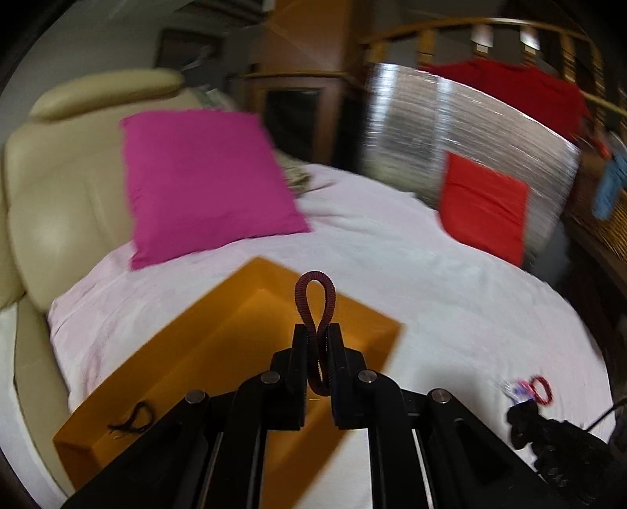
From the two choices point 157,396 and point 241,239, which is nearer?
point 157,396

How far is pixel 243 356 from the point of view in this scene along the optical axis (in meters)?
0.249

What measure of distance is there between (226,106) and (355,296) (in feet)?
2.825

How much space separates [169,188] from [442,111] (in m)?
0.975

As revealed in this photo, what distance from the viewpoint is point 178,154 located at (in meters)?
0.373

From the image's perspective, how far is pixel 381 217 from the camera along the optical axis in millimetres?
596

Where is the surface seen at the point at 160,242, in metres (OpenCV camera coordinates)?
(-0.266, -0.046, 0.358)

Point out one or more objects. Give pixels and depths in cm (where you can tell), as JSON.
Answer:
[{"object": "red cushion", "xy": [484, 207], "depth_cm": 69.5}, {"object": "magenta cushion", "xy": [204, 179], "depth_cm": 39.4}, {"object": "wicker basket", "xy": [615, 230]}, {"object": "dark red coiled band", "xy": [316, 292]}, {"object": "silver foil panel", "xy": [423, 129], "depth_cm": 78.4}, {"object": "white cloth", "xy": [451, 281], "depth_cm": 43.4}]

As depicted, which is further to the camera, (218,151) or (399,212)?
(399,212)

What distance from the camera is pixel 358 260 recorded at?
1.488 feet

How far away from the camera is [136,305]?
0.944 feet

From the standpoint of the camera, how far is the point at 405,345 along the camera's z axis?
291 millimetres

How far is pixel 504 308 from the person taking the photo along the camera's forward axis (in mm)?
376

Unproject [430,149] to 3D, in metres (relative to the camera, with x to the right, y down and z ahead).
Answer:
(0.483, -0.493, 0.817)

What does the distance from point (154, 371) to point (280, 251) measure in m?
0.305

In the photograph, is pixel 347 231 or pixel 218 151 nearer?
pixel 218 151

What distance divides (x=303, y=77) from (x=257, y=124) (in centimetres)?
39.8

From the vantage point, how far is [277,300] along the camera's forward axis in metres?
0.317
